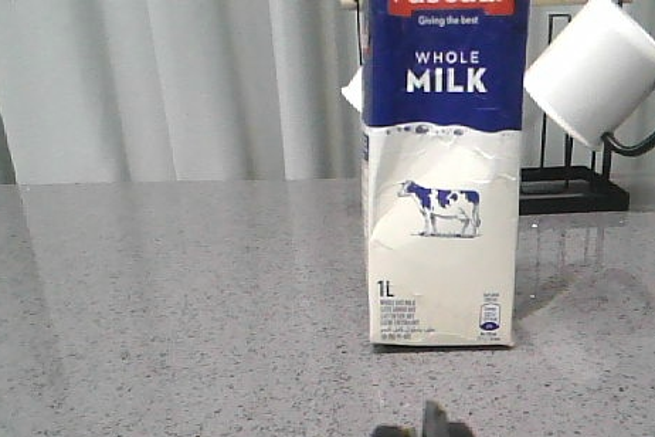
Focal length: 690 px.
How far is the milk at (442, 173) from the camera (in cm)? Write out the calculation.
Actual span ≈ 7.2 cm
Edge pixels: (363, 173), (519, 173)
Span in the image = 519 − 363 = 156 px
Depth = focal length × actual span / span in the image = 690 × 7.2 / 156 = 31.8 cm
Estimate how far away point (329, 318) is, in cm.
40.1
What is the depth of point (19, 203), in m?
0.678
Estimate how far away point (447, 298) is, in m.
0.341
